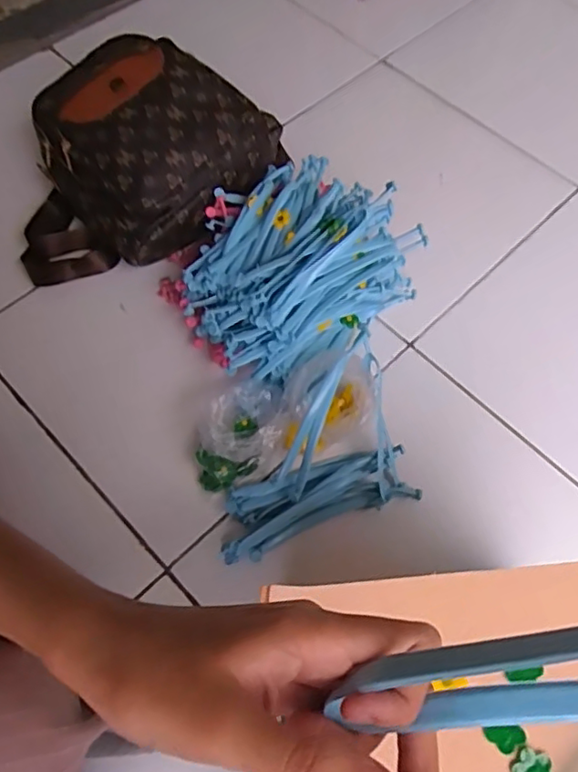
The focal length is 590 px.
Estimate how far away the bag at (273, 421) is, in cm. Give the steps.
Endpoints: (195, 451), (375, 384)
Actual size ≈ 21.6 cm
Size in the image = √((375 - 195)² + (451 - 384)²) = 192 px
Distance from the camera = focal length · actual size / size in the image = 590 · 21.6 / 192 = 66.4 cm
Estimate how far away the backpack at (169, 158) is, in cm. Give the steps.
Endpoints: (40, 157), (288, 157)
Actual size ≈ 32.1 cm
Size in the image = 288 - 40 = 248 px
Distance from the camera = focal length · actual size / size in the image = 590 · 32.1 / 248 = 76.4 cm
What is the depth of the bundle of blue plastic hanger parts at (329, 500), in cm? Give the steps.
Endpoints: (224, 561), (418, 489)
Actual size ≈ 22.7 cm
Size in the image = √((418 - 224)² + (561 - 489)²) = 207 px
Distance from the camera = focal length · actual size / size in the image = 590 · 22.7 / 207 = 64.7 cm
